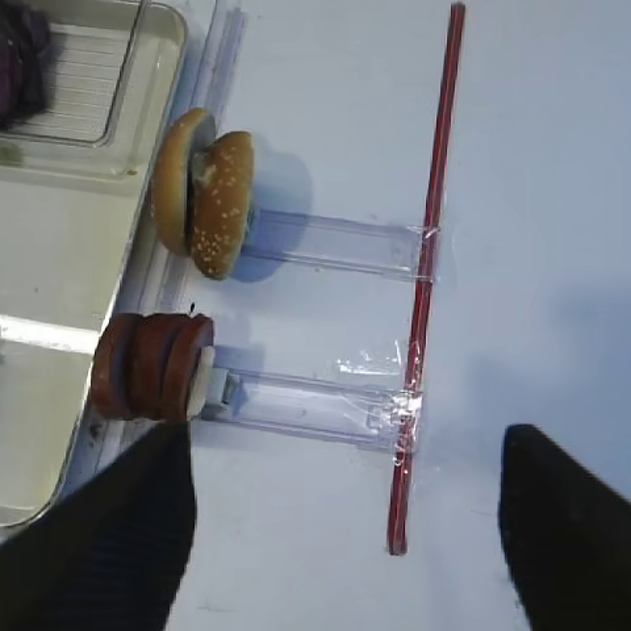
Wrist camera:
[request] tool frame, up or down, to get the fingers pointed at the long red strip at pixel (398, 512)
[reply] down
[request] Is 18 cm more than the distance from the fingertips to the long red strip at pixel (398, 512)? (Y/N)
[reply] N
